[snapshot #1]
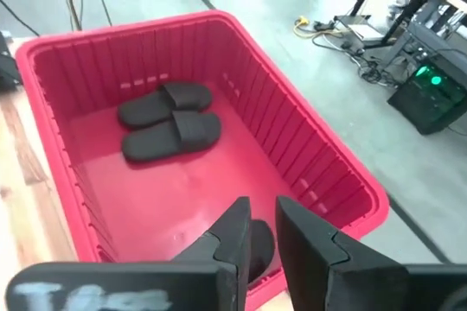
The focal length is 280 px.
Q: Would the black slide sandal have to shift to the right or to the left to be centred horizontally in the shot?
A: right
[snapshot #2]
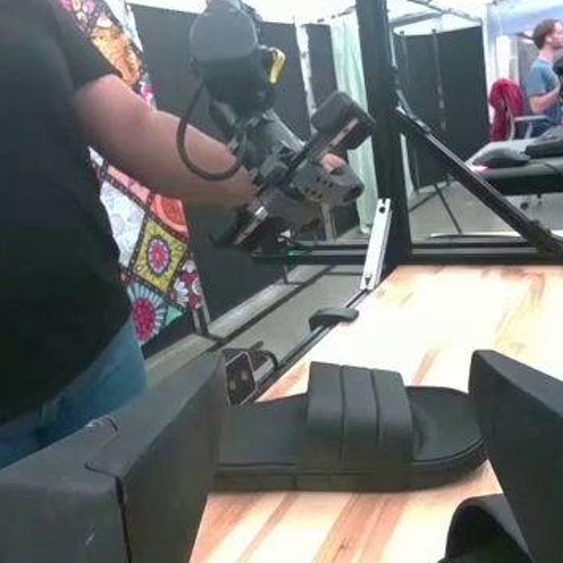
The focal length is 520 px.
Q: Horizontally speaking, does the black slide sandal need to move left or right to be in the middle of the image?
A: left
